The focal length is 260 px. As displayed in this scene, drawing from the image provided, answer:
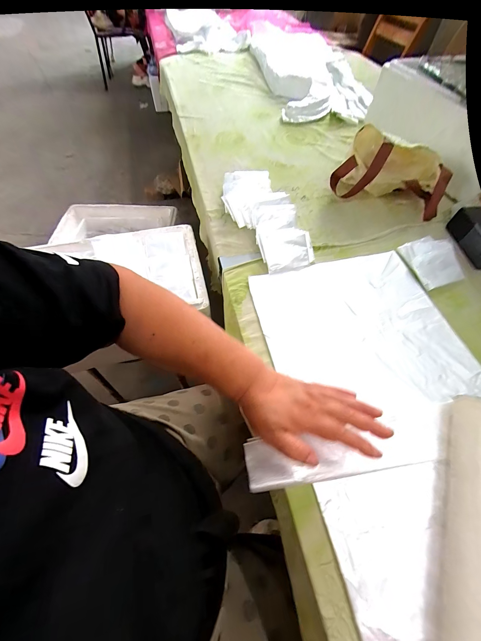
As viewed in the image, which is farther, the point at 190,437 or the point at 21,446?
the point at 190,437

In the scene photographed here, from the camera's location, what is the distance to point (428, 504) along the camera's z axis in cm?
31.0

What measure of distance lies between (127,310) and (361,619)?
1.300 ft

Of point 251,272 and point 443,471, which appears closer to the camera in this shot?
point 443,471

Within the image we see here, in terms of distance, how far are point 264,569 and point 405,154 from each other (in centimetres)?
82.2

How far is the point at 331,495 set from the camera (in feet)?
1.027

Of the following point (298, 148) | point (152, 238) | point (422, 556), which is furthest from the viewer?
point (298, 148)

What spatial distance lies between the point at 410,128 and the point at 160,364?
1.049 meters

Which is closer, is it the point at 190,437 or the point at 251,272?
the point at 190,437

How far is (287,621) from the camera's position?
346 millimetres

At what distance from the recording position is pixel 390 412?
37.2cm

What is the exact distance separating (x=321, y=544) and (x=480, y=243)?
57.4cm

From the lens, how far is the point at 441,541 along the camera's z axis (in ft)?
0.951

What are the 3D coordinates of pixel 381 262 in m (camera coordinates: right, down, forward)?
(0.280, -0.115, 0.519)

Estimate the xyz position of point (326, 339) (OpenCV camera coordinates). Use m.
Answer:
(0.141, 0.032, 0.429)

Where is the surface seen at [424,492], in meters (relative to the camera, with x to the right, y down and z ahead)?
(0.222, 0.208, 0.316)

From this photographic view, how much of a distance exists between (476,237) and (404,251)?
128 mm

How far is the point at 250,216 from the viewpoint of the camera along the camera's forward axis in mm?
567

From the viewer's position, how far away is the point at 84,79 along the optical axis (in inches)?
67.47

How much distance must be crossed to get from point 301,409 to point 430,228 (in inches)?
21.26

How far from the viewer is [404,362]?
1.333 ft

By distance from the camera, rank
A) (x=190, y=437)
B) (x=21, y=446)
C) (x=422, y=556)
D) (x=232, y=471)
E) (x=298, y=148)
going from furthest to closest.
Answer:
(x=298, y=148)
(x=232, y=471)
(x=190, y=437)
(x=422, y=556)
(x=21, y=446)

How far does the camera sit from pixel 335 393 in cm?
33.3
